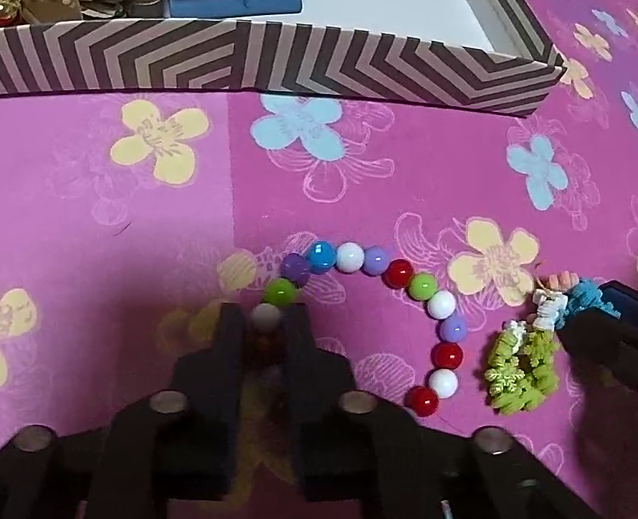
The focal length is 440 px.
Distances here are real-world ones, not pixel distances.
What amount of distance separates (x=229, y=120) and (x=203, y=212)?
0.04m

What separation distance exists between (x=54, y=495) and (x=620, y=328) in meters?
0.17

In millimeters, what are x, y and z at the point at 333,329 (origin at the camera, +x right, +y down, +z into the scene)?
(5, 22, 138)

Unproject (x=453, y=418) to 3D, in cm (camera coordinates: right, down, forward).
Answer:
(4.5, 5.3, 13.6)

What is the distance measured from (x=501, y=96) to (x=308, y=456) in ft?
0.56

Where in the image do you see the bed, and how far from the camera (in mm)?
(93, 224), 131 mm

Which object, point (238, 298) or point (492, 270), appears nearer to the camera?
point (238, 298)

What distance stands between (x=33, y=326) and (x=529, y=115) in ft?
0.75

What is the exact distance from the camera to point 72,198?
132 millimetres

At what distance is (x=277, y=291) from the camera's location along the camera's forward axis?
13.3 cm

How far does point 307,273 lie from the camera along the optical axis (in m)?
0.14

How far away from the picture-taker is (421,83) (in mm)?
166

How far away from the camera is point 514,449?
0.07 metres

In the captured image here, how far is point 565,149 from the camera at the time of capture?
198mm

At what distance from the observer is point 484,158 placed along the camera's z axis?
18.0 cm

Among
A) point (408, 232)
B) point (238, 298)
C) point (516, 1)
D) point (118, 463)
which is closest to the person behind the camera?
point (118, 463)

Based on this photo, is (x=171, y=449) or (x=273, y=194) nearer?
(x=171, y=449)

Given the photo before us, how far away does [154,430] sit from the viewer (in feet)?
0.24
